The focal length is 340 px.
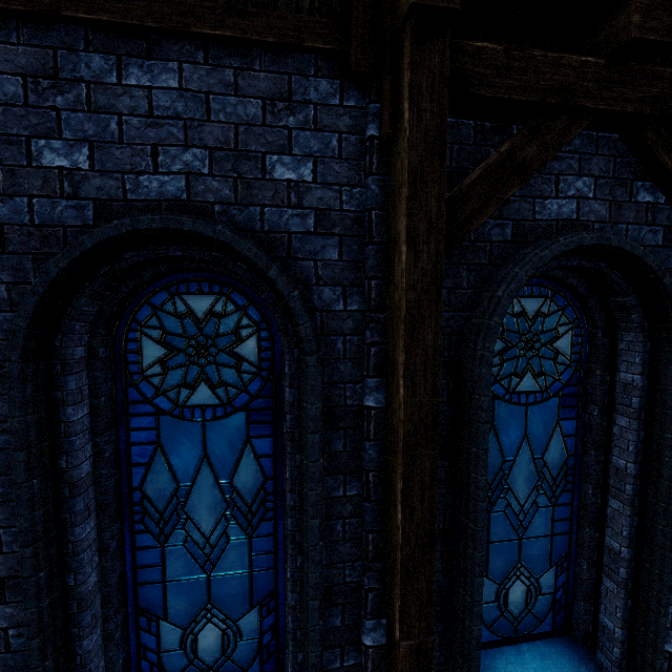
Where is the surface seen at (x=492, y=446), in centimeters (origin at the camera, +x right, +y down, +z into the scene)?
(152, 107, 324)

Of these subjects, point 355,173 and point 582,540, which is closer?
point 355,173

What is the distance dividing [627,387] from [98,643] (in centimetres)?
472

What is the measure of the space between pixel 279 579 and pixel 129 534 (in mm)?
1333

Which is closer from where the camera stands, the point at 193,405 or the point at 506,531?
the point at 193,405

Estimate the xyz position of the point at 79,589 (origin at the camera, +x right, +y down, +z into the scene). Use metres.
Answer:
(-1.75, 1.73, 2.30)

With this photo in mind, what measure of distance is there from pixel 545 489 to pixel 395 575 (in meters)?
2.00

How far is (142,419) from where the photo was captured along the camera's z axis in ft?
8.89

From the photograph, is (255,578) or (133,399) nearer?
(133,399)

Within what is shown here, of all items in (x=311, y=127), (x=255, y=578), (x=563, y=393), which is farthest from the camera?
(x=563, y=393)

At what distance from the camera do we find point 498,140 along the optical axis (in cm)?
258

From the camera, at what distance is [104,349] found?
255 cm

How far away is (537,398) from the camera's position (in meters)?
3.28

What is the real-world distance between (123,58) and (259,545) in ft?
12.3

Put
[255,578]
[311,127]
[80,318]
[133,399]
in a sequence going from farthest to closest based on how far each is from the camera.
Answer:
[255,578], [133,399], [311,127], [80,318]

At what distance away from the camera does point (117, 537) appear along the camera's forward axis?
2.72 m

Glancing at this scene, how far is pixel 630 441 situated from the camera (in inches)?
117

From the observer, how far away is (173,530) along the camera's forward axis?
9.25 ft

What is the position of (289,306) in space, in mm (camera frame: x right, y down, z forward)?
(-301, -193, 2162)

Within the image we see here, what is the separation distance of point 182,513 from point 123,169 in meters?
2.66

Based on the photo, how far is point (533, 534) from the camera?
11.2 ft

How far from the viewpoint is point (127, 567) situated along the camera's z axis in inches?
110

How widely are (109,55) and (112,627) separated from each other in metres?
4.17
